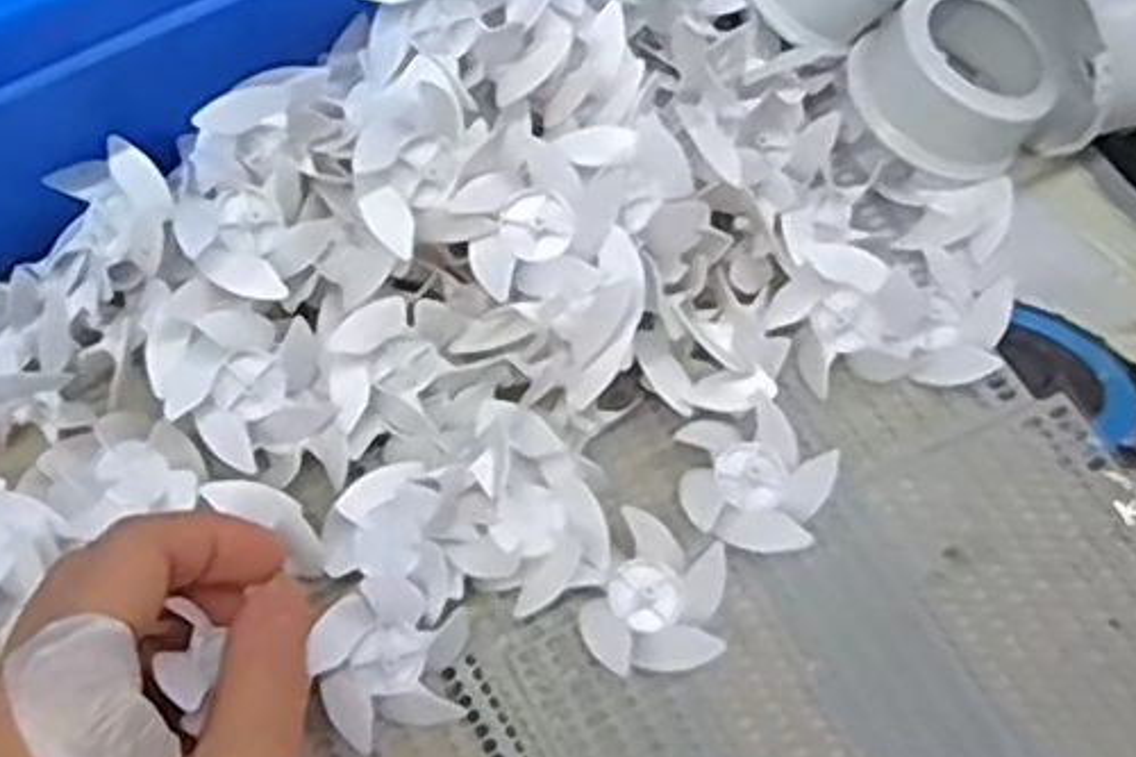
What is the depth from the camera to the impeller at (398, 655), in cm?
31.8
